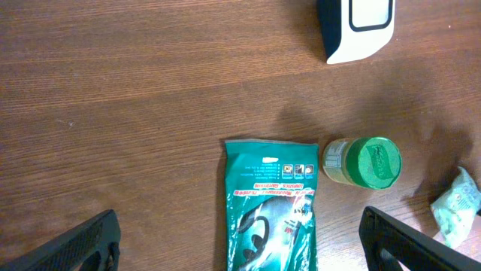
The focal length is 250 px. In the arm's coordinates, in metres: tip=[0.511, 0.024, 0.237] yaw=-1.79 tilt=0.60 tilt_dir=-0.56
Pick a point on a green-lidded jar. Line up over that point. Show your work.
Green-lidded jar: at (361, 160)
Spot straight below the gripper: (200, 177)
Error right in the picture ~ 0.191 m
Error up in the picture ~ 0.024 m
Picture right, in the arm's axes = (cos(yaw), sin(yaw)) = (cos(-1.79), sin(-1.79)) = (-0.217, -0.976)
Picture up, in the arm's axes = (-sin(yaw), cos(yaw)) = (0.976, -0.217)
Move = error right * picture right + error up * picture up = 0.191 * (-0.217, -0.976) + 0.024 * (0.976, -0.217) = (-0.018, -0.192) m
New position = tip + move = (0.511, 0.024) + (-0.018, -0.192) = (0.493, -0.168) m
Length of the move = sqrt((-0.018)**2 + (-0.192)**2) = 0.193 m
Lined up already (within 0.02 m)? 0.193 >= 0.02, so no
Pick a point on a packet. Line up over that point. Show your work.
Packet: at (271, 166)
Spot straight below the gripper: (200, 177)
Error right in the picture ~ 0.097 m
Error up in the picture ~ 0.015 m
Picture right, in the arm's axes = (cos(yaw), sin(yaw)) = (cos(-1.79), sin(-1.79)) = (-0.217, -0.976)
Picture up, in the arm's axes = (-sin(yaw), cos(yaw)) = (0.976, -0.217)
Move = error right * picture right + error up * picture up = 0.097 * (-0.217, -0.976) + 0.015 * (0.976, -0.217) = (-0.006, -0.098) m
New position = tip + move = (0.511, 0.024) + (-0.006, -0.098) = (0.505, -0.074) m
Length of the move = sqrt((-0.006)**2 + (-0.098)**2) = 0.098 m
Lined up already (within 0.02 m)? 0.098 >= 0.02, so no
